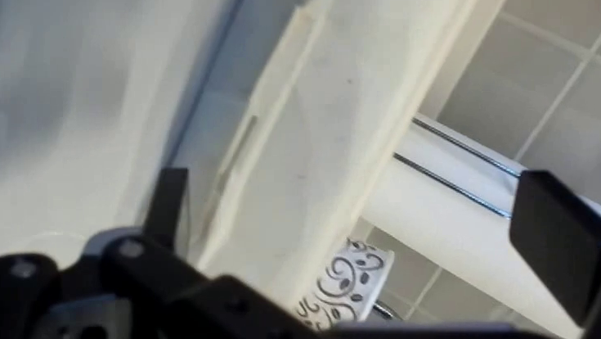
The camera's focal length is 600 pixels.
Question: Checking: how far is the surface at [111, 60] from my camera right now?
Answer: About 0.158 m

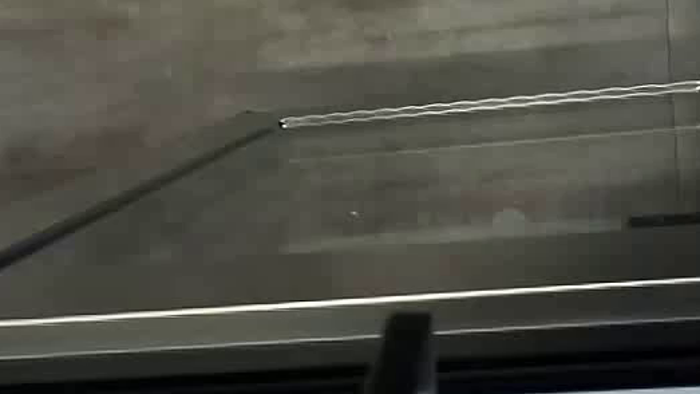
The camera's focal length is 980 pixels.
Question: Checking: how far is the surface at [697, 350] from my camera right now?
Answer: About 0.390 m

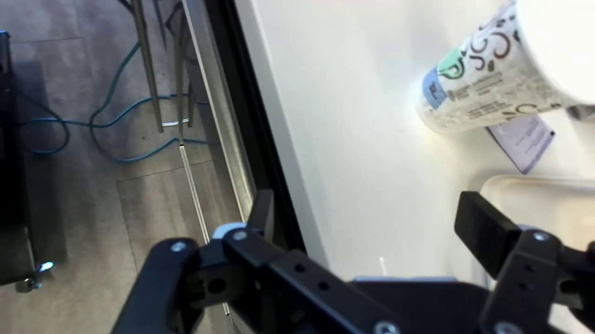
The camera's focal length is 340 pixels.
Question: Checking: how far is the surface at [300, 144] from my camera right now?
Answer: About 0.258 m

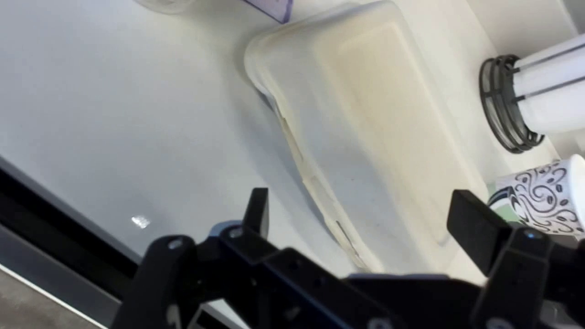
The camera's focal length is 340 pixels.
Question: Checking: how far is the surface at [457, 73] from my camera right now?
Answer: About 0.478 m

